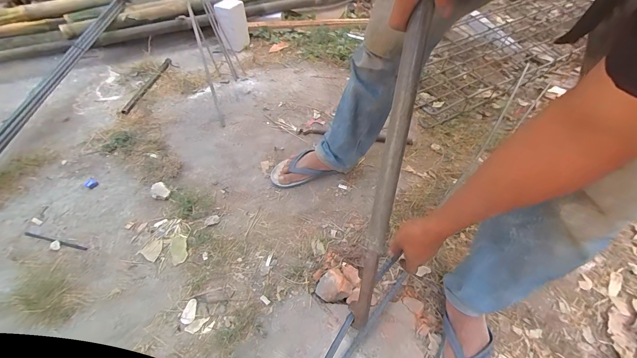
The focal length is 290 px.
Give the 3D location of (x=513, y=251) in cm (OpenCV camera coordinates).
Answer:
(31.7, 11.7, 46.8)

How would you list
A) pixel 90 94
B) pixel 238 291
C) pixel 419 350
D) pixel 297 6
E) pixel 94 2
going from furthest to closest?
pixel 297 6 > pixel 94 2 > pixel 90 94 > pixel 238 291 > pixel 419 350

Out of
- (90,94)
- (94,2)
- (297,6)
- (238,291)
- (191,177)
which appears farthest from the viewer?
(297,6)

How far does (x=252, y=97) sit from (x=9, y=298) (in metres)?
0.89

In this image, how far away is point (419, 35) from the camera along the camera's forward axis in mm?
329

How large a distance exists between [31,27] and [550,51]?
230.7cm

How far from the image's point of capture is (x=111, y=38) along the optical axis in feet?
3.89

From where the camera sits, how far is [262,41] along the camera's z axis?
1413mm

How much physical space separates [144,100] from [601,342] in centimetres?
152.9

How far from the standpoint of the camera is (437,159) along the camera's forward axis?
3.057 feet

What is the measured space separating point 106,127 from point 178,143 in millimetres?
292

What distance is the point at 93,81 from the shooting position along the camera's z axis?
1177 mm

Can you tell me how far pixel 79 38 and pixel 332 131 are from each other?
1.08 m

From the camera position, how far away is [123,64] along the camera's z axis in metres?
1.27

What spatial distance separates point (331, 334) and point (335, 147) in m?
0.45

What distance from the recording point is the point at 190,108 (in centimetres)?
109.3

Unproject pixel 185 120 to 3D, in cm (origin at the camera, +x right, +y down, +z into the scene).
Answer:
(-48.2, -21.3, 104.7)

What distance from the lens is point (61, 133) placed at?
0.98m

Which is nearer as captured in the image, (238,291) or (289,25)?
(238,291)

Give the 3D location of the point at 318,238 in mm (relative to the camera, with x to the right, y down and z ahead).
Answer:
(0, 154, 746)

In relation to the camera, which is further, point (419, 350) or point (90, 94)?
point (90, 94)

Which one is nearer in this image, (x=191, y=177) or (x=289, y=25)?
(x=191, y=177)

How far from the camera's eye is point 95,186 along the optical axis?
845mm
